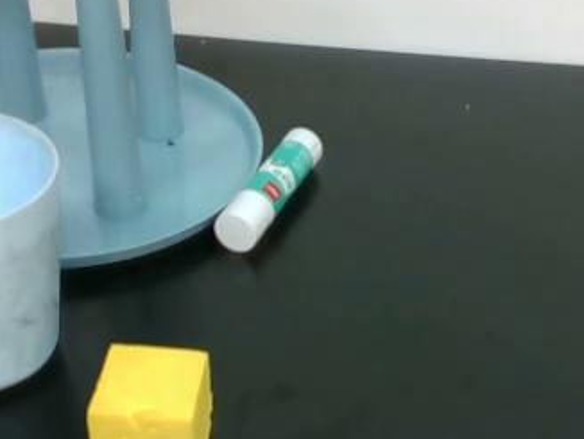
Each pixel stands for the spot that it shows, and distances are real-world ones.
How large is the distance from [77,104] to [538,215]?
233 mm

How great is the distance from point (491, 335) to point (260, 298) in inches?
3.72

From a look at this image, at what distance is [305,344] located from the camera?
1.369 feet

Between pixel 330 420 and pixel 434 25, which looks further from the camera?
pixel 434 25

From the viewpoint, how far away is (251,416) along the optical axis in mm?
386

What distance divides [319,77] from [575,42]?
0.148 metres

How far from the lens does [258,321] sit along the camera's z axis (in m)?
0.427

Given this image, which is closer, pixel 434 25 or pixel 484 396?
pixel 484 396

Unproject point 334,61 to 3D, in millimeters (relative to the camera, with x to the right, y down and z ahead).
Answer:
(23, -87, 607)

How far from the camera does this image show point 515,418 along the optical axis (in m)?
0.389

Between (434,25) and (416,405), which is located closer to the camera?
(416,405)

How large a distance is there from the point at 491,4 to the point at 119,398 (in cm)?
35.7

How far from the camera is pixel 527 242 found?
478 mm

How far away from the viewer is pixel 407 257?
466mm

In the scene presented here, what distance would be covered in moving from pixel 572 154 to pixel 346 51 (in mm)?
148

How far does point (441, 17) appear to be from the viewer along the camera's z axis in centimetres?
61.5

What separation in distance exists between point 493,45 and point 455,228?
0.574ft

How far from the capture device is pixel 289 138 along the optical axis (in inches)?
20.02

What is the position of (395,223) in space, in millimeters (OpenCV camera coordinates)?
(46, 2, 486)

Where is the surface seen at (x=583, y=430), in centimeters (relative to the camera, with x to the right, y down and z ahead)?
(10.6, 7.7, 38.5)

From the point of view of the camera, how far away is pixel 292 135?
1.683 feet
